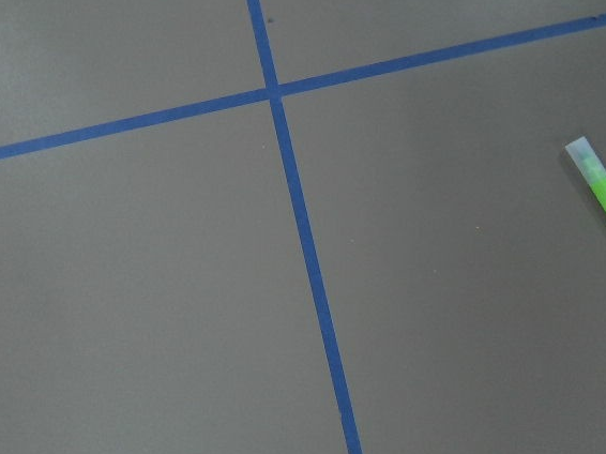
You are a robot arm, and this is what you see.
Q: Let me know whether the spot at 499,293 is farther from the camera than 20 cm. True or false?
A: True.
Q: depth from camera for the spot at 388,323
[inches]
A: ~15.4 in.
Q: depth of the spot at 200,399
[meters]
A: ~0.383 m.
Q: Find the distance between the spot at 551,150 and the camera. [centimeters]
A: ~40.4 cm.
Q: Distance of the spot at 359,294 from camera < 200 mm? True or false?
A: False.
